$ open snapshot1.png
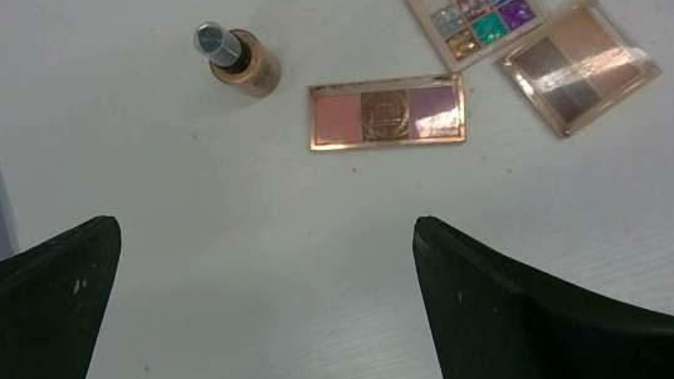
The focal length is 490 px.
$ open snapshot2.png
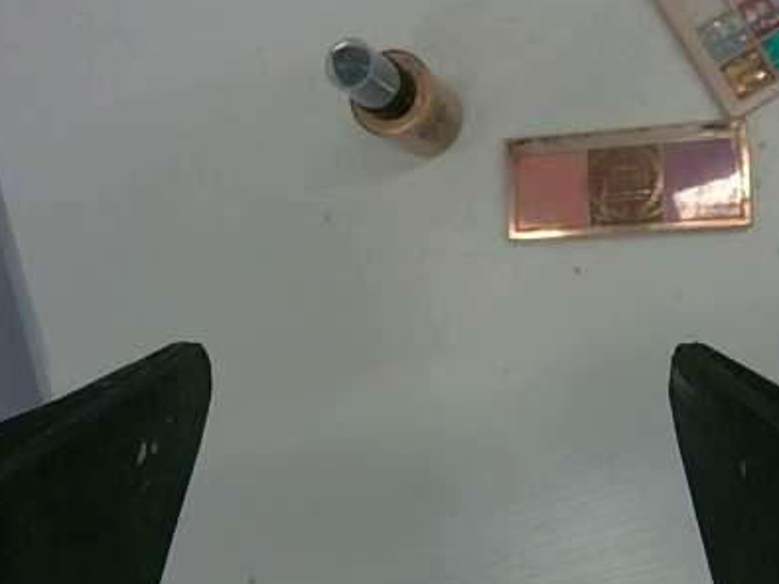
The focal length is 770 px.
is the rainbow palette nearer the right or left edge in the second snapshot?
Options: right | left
right
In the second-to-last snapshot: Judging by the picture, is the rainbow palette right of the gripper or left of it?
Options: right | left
right
